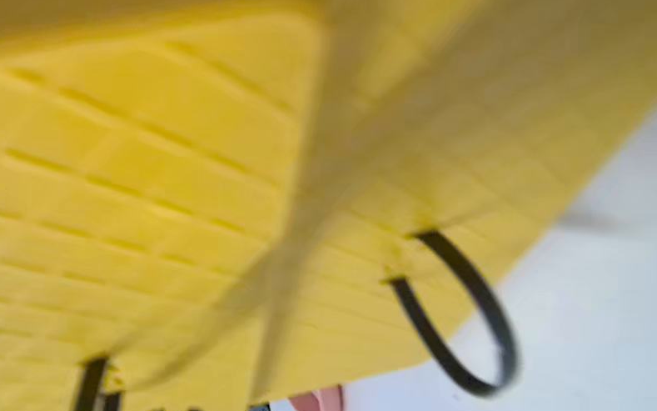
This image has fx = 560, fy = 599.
Prompt: Compute the depth of point (186, 177) in camera coordinates.
Response: 68 mm

Prompt: depth of point (113, 342) relative to point (36, 256), how much more
Response: 30 mm

Prompt: How far does point (36, 256) sit from point (382, 296)?
Response: 94 mm

Prompt: Need depth of point (382, 296) from the camera.
Response: 148 mm

Prompt: From this vantage point, how far off is point (610, 353)?
Response: 154 mm

Prompt: Give the depth of point (241, 333) relative to the camera.
Response: 117 mm

Prompt: Could you estimate how far point (158, 69) is from the camera?
Response: 52 mm

